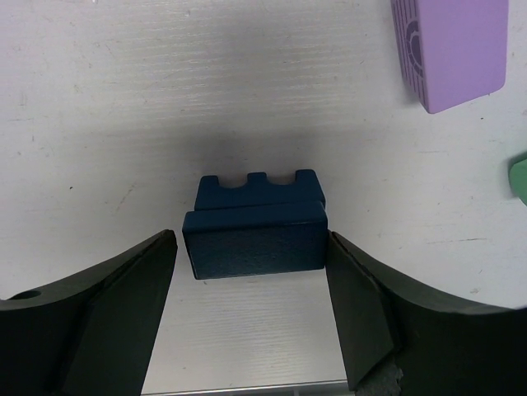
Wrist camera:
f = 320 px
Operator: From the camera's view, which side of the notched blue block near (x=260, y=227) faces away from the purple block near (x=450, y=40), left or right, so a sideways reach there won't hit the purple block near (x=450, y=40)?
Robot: Left
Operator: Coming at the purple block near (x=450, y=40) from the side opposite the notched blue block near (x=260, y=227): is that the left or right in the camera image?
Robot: Right
